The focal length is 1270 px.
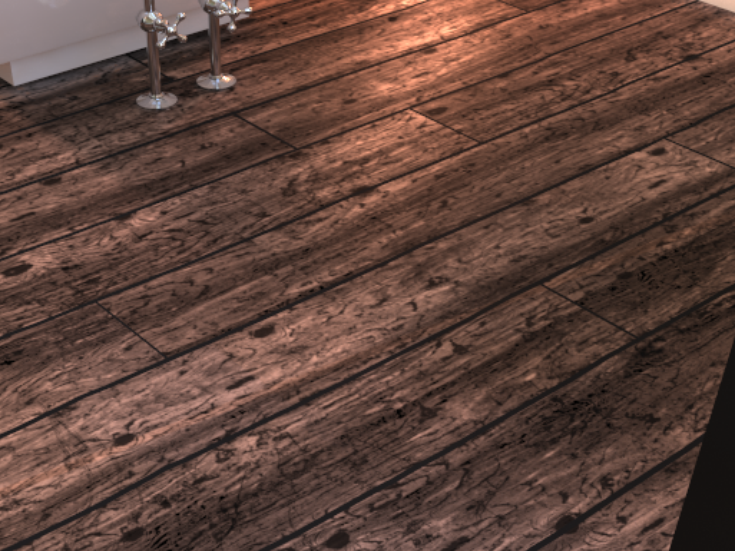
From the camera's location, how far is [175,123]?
2.61m

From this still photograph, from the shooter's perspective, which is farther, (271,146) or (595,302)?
(271,146)

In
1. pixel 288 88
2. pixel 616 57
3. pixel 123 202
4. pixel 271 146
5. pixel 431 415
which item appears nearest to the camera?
pixel 431 415

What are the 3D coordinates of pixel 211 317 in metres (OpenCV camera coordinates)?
(-0.25, 0.07, 2.04)

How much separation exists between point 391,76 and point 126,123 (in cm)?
61

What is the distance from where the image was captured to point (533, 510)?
1.70m

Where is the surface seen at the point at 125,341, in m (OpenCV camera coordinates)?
(-0.38, 0.10, 1.98)

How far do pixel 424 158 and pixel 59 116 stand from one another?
768 mm

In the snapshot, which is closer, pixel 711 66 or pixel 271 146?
pixel 271 146

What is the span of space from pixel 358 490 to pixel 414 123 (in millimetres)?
1106

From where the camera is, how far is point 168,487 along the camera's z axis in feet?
5.61

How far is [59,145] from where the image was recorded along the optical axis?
2518 millimetres

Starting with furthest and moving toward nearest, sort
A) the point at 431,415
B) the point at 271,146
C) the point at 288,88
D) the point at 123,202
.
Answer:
the point at 288,88
the point at 271,146
the point at 123,202
the point at 431,415

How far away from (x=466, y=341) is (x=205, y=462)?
0.49 meters

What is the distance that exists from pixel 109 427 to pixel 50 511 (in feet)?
0.59

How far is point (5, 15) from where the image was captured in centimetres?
251

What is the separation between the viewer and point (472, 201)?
238 cm

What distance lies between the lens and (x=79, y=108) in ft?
8.73

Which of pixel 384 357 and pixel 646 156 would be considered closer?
pixel 384 357

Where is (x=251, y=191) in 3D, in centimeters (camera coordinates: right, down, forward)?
(-22, -16, 238)

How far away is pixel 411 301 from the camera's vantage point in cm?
210

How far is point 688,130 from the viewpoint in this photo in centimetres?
264

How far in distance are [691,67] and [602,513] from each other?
4.91 ft
